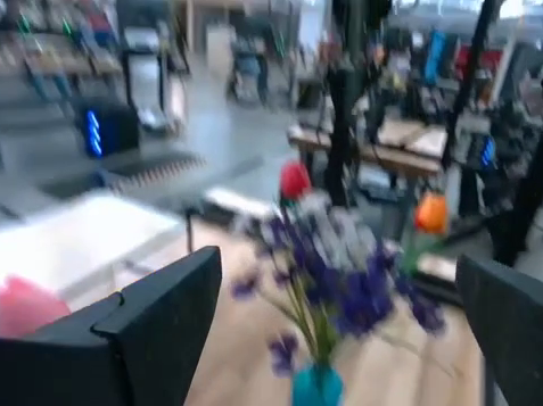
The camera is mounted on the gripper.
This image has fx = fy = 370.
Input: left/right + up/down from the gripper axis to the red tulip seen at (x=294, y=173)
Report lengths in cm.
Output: left by 3.3; down by 6.7
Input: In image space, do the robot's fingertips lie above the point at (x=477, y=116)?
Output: no
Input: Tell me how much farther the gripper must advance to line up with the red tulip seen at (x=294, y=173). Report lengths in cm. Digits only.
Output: 35.3
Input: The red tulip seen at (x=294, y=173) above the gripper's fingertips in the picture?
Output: yes
